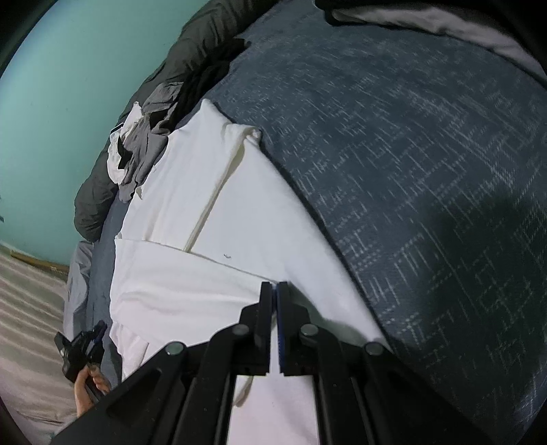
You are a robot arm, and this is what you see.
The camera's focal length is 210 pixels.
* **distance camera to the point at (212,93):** 36.8 centimetres
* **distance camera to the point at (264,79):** 23.2 centimetres
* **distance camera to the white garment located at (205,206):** 20.1 centimetres
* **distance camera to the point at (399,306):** 7.4 centimetres
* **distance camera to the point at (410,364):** 6.1 centimetres
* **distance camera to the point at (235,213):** 17.0 centimetres
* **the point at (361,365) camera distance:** 6.1 centimetres
